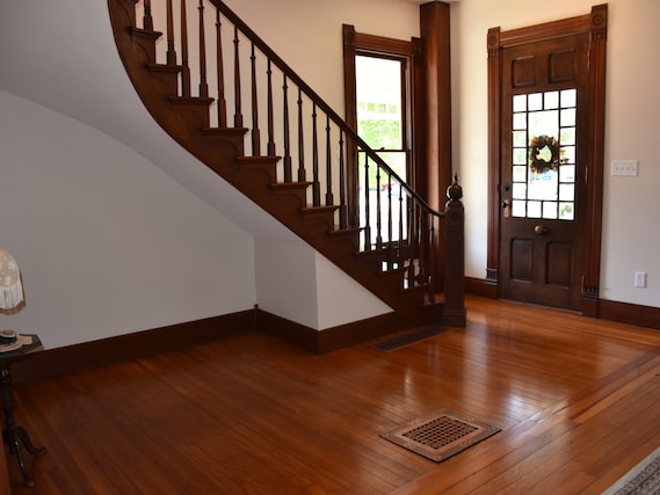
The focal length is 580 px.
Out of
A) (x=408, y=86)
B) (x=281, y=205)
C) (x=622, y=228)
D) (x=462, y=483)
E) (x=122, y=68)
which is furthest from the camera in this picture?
(x=408, y=86)

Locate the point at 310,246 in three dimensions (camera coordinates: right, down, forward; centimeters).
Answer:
(-14, -1, 413)

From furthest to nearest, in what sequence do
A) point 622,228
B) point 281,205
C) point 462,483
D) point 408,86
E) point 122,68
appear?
point 408,86
point 622,228
point 281,205
point 122,68
point 462,483

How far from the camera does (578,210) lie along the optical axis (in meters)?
5.00

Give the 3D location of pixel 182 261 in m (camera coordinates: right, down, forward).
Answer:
(-1.17, 0.11, 4.57)

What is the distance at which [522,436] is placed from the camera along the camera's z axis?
2938 millimetres

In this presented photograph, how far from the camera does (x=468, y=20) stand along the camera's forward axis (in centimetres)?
562

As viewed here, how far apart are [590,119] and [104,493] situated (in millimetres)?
4472

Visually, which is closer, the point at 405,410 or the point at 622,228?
the point at 405,410

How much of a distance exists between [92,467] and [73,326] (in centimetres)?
155

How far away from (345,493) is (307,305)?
196 centimetres

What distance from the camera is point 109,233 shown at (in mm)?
4201

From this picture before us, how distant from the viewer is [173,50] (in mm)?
3229

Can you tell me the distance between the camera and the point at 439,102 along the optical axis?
5.66 metres

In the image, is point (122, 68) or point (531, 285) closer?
point (122, 68)

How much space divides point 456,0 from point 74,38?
395 cm

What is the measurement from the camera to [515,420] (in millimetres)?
3122

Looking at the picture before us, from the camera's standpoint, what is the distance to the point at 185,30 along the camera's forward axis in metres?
3.16

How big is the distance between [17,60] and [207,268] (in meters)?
2.06

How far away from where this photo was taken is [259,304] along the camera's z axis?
4.95 meters

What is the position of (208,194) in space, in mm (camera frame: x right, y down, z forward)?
(-899, -394, 4259)

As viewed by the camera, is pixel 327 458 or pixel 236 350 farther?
pixel 236 350

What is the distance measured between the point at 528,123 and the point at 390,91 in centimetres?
132
